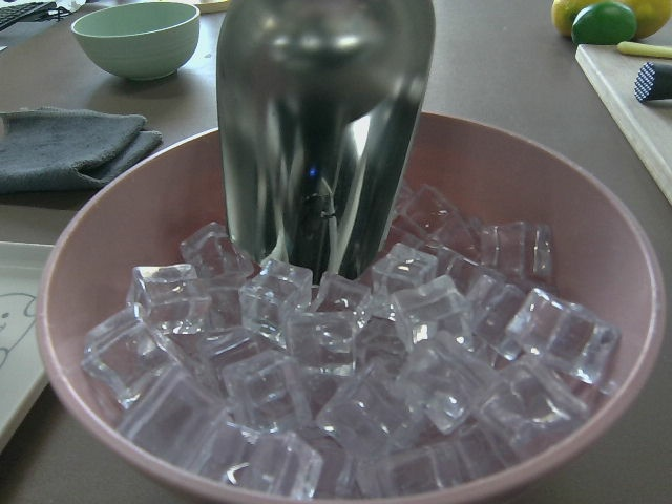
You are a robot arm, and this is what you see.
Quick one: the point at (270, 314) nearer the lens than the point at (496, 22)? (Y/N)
Y
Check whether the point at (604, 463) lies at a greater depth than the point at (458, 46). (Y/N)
N
